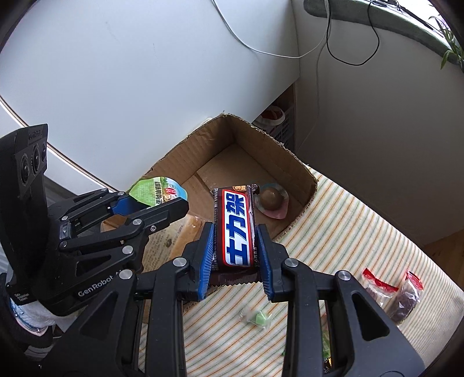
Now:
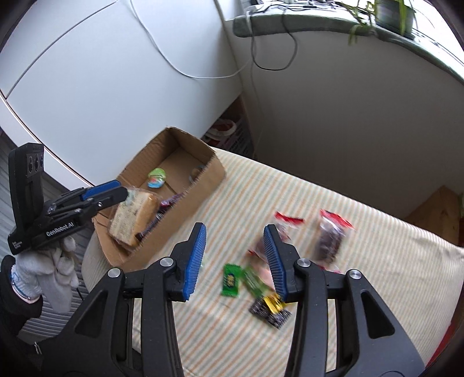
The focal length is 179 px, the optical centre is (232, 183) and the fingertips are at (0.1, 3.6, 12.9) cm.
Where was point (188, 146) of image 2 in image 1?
[254, 147]
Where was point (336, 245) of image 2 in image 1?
[410, 311]
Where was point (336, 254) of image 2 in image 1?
[406, 318]
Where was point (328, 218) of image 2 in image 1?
[411, 281]
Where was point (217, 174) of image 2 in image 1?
[307, 208]
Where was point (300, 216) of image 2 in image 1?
[389, 278]
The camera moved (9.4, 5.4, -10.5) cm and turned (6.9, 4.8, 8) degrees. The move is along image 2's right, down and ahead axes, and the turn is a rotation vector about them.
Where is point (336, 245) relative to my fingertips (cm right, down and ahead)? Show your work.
In image 1: (410, 311)
Lens distortion: too large to triangulate
Depth ≈ 18.6 cm
Right of the camera ≈ 12.9 cm
Down from the camera ≈ 7.7 cm
From the fingertips = (right, down, depth) - fingertips = (12.9, 7.7, 18.6) - (0.1, 3.6, 12.9) = (12.8, 4.1, 5.7) cm
Between the fingers? no
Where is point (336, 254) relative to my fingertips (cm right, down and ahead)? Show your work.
In image 1: (406, 318)
Lens distortion: too large to triangulate
Depth ≈ 18.7 cm
Right of the camera ≈ 13.2 cm
Down from the camera ≈ 9.0 cm
From the fingertips = (right, down, depth) - fingertips = (13.2, 9.0, 18.7) - (0.1, 3.6, 12.9) = (13.1, 5.4, 5.8) cm
Between the fingers? no
